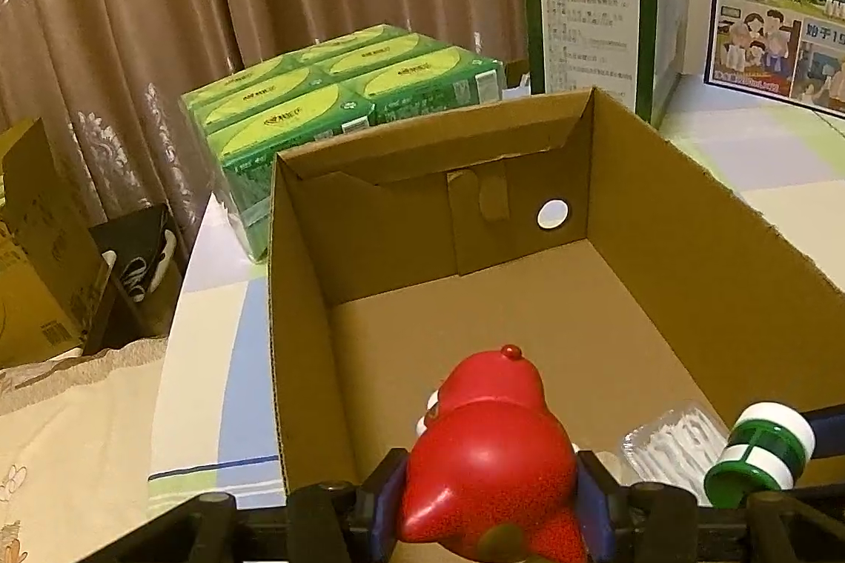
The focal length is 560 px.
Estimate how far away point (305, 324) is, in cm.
27.5
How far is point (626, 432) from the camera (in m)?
0.304
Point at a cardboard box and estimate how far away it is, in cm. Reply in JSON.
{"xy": [411, 255], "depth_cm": 37.8}
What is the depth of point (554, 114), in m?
0.334
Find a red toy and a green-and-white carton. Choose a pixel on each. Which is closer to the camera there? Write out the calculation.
Red toy: pixel (490, 475), depth ≈ 12.4 cm
Green-and-white carton: pixel (453, 78), depth ≈ 44.8 cm
Comparison: 12.4 < 44.8
Closer to the camera: red toy
